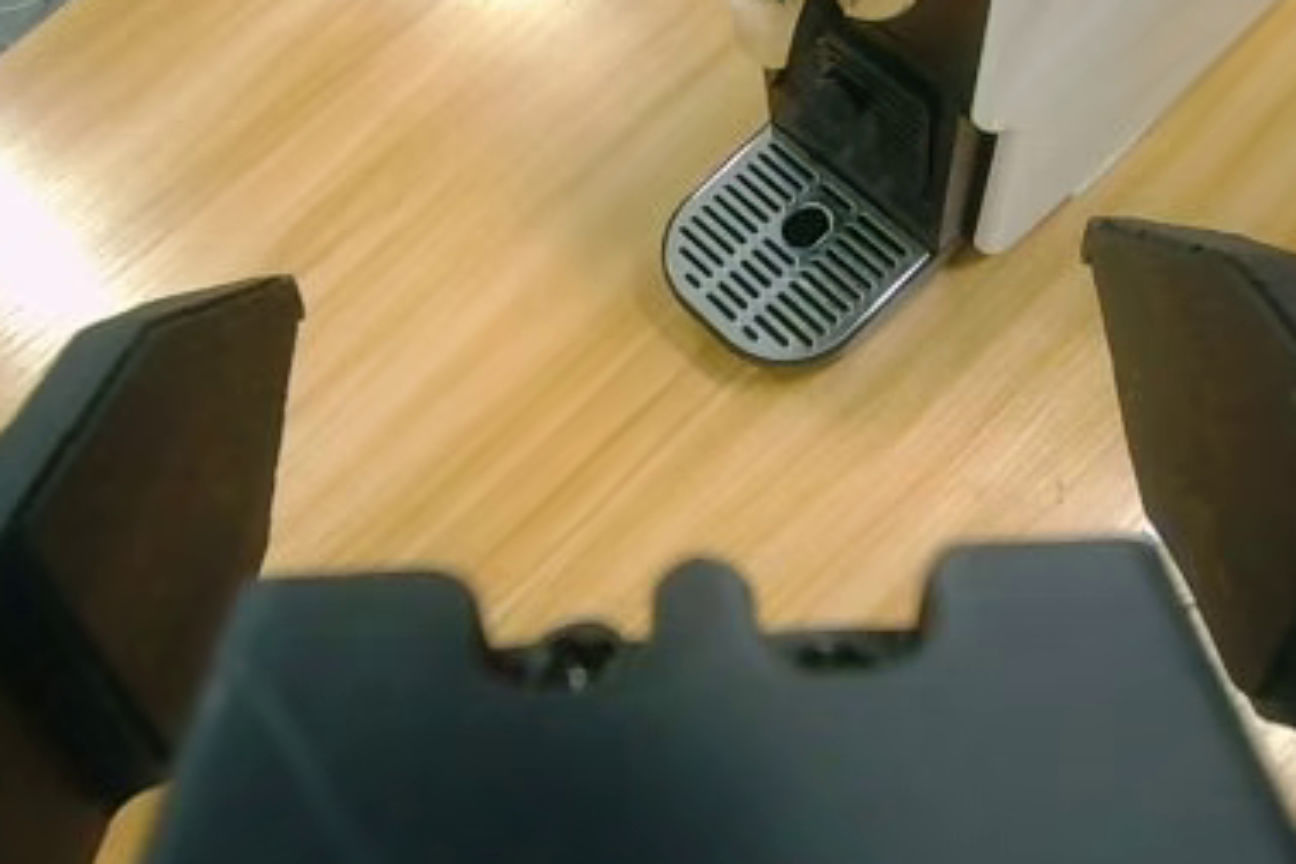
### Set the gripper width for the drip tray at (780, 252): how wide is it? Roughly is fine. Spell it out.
Eight centimetres.

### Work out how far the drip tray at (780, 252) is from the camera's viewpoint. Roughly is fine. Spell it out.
Thirty-seven centimetres.

